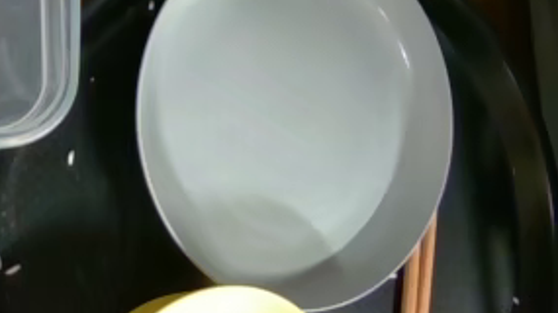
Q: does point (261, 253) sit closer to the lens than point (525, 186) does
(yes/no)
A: yes
